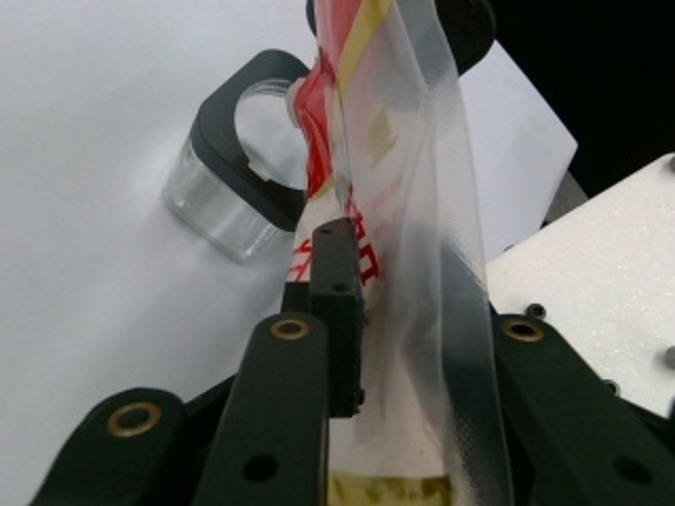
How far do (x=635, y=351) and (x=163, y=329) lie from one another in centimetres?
20.8

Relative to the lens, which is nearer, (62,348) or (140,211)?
(62,348)

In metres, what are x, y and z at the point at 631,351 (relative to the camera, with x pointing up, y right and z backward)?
(-0.022, 0.067, -0.104)

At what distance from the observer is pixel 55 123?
0.774ft

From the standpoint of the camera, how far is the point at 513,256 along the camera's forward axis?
119 millimetres

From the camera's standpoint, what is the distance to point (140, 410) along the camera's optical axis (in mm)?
61

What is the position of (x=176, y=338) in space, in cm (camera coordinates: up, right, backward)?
(-4.5, -8.5, -23.9)

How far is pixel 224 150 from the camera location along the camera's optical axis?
192 millimetres

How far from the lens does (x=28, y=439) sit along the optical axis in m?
0.196

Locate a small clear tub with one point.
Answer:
[222, 199]

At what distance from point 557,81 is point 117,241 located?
1.093 m

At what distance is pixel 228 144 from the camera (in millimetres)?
193

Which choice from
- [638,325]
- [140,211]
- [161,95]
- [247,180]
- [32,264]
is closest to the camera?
[638,325]

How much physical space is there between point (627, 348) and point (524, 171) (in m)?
0.362

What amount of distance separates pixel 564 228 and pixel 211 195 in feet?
0.504

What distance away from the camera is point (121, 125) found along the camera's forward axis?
0.253 m

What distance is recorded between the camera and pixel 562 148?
0.480 m

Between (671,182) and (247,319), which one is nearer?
(671,182)
